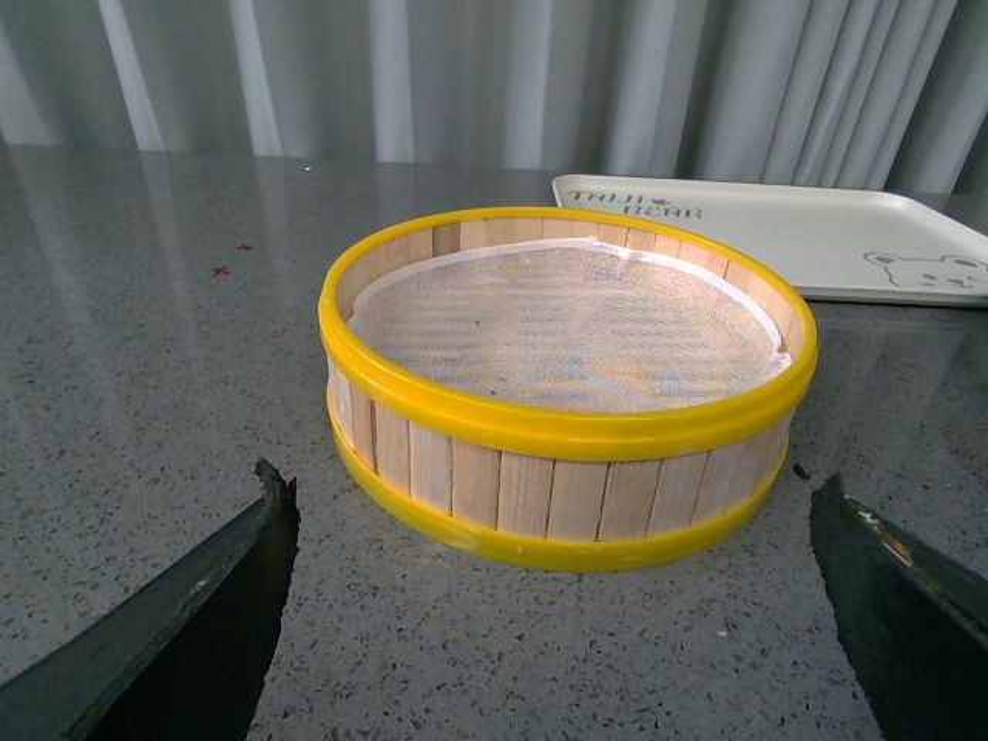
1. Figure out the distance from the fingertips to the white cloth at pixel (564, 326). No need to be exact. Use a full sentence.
Right now, the white cloth at pixel (564, 326) is 9 inches from the gripper tips.
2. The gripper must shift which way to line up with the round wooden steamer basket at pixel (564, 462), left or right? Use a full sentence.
Relative to my fingers, the round wooden steamer basket at pixel (564, 462) is on my right.
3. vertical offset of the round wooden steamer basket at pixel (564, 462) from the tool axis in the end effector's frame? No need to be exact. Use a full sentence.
The gripper's vertical error to the round wooden steamer basket at pixel (564, 462), expressed in its own frame, is 2 inches down.
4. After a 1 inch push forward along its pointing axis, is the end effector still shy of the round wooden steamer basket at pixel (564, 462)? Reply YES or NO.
YES
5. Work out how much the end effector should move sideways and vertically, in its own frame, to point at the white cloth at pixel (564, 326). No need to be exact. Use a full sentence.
In the tool frame, pointing the fingers straight at the white cloth at pixel (564, 326) calls for a shift of 1 inch right and 3 inches down.
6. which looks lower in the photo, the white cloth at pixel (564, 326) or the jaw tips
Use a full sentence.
In the photo, the jaw tips appear lower than the white cloth at pixel (564, 326).
